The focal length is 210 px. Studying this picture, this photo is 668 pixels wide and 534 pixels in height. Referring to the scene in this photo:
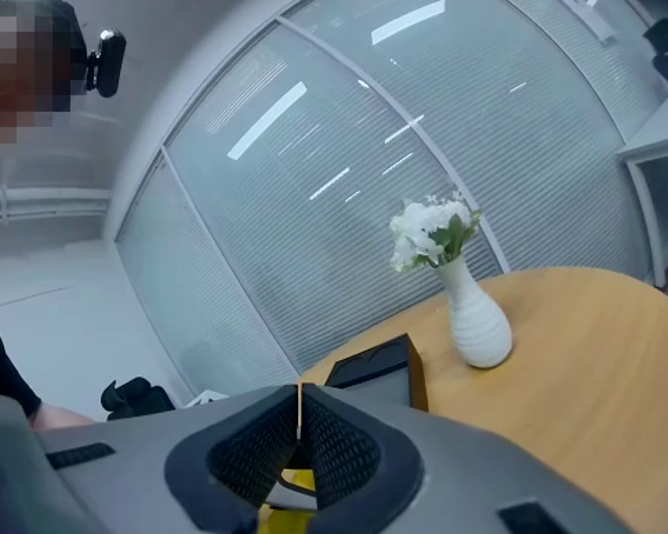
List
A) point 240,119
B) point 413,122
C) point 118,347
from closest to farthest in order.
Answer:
point 413,122 < point 240,119 < point 118,347

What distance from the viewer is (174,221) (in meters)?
1.091

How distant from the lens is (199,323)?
3.789 feet

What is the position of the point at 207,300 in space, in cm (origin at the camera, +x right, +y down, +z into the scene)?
(-76.1, 19.6, 111.0)

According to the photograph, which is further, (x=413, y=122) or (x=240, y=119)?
(x=240, y=119)

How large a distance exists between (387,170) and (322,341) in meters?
0.821

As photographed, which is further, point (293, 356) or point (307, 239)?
point (293, 356)

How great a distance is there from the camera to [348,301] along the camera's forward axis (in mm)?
930

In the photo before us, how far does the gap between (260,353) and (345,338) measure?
51.4 centimetres

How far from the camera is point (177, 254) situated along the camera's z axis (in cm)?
111.9

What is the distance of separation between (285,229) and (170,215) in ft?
2.791

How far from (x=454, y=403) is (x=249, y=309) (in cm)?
101.3

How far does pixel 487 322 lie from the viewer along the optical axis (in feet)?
0.970

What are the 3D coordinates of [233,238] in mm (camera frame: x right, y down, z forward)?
(-519, -159, 1012)

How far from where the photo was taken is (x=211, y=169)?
986 millimetres

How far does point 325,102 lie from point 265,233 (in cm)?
66.9

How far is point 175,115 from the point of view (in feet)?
3.192

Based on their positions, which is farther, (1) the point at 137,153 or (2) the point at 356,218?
(1) the point at 137,153

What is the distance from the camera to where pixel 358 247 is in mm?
888

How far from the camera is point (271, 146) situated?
35.47 inches

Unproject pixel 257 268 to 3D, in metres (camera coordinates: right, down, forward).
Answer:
(-0.385, 0.004, 1.007)

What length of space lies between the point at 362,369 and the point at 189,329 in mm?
1311

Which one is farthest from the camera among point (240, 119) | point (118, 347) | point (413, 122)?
point (118, 347)
